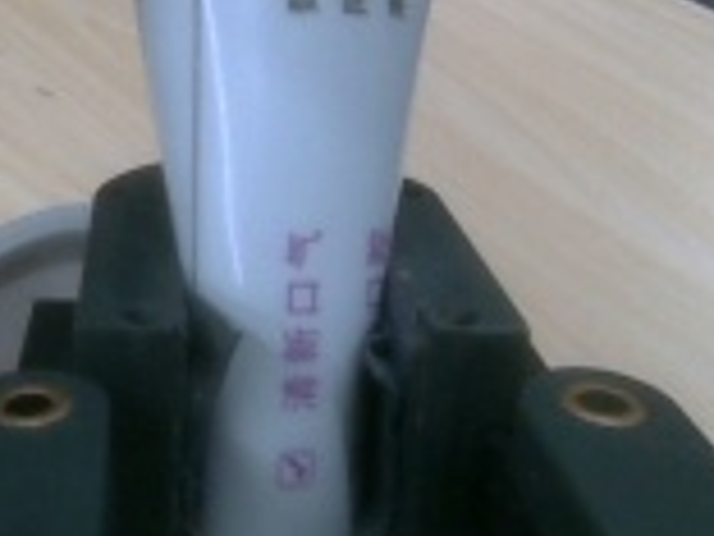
What's the depth of the spot at (139, 144) in this frame? 32.5 centimetres
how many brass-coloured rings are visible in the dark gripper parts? Two brass rings
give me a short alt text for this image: Dark gripper jaws over a pale wooden surface
Tell me how far it is between the spot at (331, 460) and the spot at (240, 103). 3.0 centimetres
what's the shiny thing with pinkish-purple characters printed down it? It looks like a slim plastic packet or wrapper.
